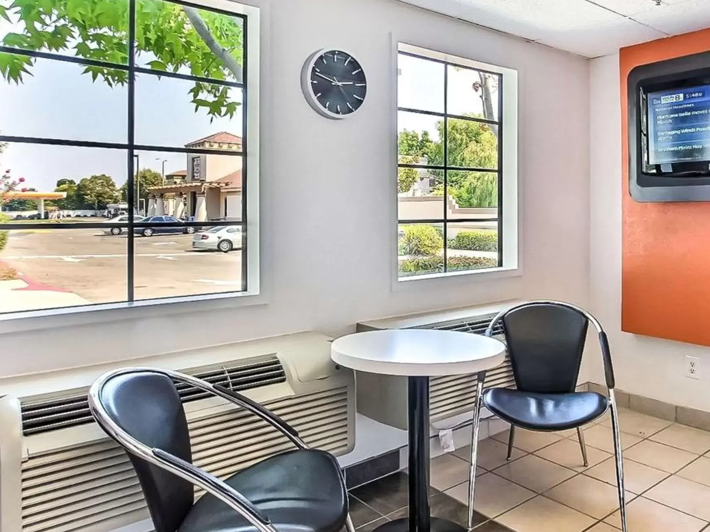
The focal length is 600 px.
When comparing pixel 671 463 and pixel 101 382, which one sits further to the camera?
pixel 671 463

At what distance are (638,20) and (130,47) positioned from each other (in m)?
2.71

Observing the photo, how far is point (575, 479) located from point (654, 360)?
52.6 inches

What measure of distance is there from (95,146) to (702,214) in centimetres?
331

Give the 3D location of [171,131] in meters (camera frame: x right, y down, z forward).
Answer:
(-0.85, -0.65, 2.98)

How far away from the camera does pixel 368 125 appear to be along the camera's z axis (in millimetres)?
3071

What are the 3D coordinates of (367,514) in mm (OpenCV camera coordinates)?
(71, 1126, 2798)

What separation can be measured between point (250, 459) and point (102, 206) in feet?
3.93

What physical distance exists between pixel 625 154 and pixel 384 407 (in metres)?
2.46

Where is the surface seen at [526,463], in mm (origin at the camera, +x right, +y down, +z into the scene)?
(950, 1082, 3249)

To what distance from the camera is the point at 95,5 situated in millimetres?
2799

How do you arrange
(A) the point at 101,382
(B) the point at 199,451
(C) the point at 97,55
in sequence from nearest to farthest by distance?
(A) the point at 101,382 < (B) the point at 199,451 < (C) the point at 97,55

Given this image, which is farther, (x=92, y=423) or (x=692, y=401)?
(x=692, y=401)

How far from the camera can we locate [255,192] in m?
2.78

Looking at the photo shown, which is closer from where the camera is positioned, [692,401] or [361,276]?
[361,276]

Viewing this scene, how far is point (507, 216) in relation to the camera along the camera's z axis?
12.5 feet

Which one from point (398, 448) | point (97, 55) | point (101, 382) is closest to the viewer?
point (101, 382)

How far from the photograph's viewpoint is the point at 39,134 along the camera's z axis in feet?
8.39

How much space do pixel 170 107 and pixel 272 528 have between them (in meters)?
2.04

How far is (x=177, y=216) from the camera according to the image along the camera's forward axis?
9.17ft

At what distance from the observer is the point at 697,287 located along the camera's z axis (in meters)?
3.53

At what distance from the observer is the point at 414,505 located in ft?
8.04

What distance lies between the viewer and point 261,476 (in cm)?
216
